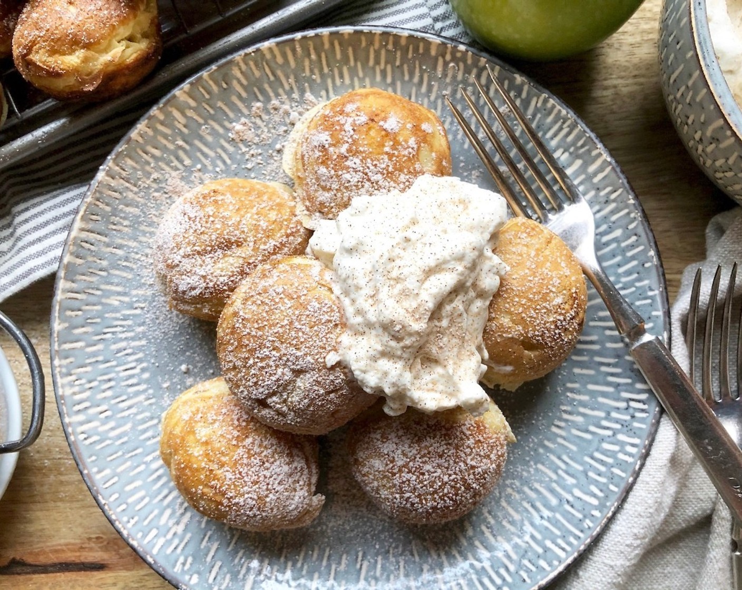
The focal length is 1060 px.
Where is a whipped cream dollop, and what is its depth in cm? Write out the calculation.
Pixel: (416, 291)
Edge pixels: (416, 182), (420, 409)
Span in pixels = sqrt((420 - 416)**2 + (409 - 182)**2) = 227 px
Actual span ~ 6.6 cm
Distance = focal length * actual span / span in pixels = 1060 * 6.6 / 227 = 30.8 cm
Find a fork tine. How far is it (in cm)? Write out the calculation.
Pixel: (536, 139)
Edge pixels: (487, 67), (573, 199)
Span in pixels = sqrt((573 - 487)**2 + (199 - 67)**2) = 158 px
Actual span ~ 5.2 cm
Distance = focal length * actual span / span in pixels = 1060 * 5.2 / 158 = 34.9 cm
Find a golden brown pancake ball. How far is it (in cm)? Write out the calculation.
Pixel: (288, 348)
Edge pixels: (264, 264), (313, 433)
Span in pixels = sqrt((313 - 264)**2 + (433 - 264)**2) = 176 px
Actual span ~ 5.2 cm
Distance = focal length * actual span / span in pixels = 1060 * 5.2 / 176 = 31.3 cm
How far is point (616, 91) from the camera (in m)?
0.370
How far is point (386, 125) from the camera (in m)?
0.327
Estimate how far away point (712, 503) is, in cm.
35.5
